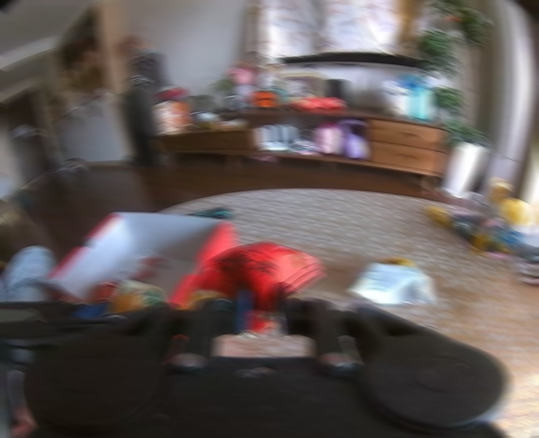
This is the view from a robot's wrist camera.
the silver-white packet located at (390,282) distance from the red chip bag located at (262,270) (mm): 269
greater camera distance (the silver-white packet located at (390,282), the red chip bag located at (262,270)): silver-white packet
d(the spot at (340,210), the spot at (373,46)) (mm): 1403
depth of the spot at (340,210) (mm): 556
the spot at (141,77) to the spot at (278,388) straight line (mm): 2858
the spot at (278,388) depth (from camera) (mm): 48
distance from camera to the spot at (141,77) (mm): 2026
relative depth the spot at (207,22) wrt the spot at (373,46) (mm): 442
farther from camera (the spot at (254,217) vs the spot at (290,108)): spot at (290,108)
